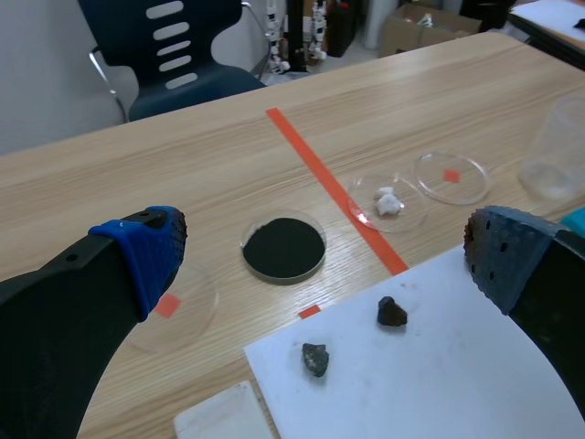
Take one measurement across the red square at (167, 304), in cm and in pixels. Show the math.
Real size ≈ 1.9 cm
Endpoints: (162, 314), (173, 296)
Size in the image = √((173 − 162)² + (314 − 296)²) = 21 px
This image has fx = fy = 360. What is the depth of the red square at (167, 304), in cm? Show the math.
Distance from the camera = focal length × real size ÷ size in the image = 360 × 1.9 ÷ 21 = 32.6 cm
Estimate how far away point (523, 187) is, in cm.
43.5
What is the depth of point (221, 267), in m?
0.360
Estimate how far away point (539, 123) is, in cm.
52.0
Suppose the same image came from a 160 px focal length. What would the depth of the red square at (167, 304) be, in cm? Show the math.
Distance from the camera = focal length × real size ÷ size in the image = 160 × 1.9 ÷ 21 = 14.5 cm
